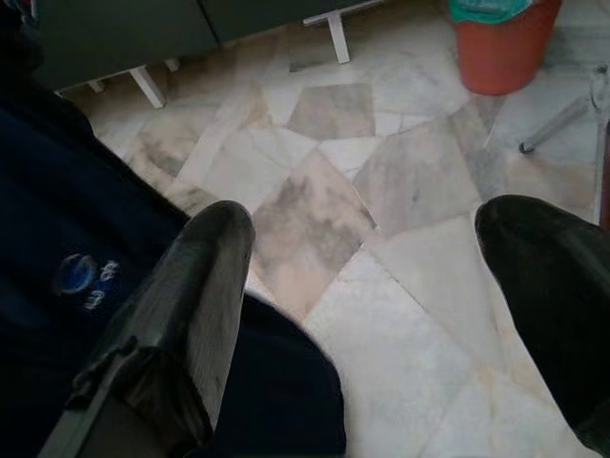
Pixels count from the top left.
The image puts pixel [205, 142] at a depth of 129.8 cm.
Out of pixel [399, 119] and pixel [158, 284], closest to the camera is pixel [158, 284].
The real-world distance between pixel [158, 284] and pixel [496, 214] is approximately 7.7 cm.
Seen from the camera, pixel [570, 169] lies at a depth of 85.7 cm.
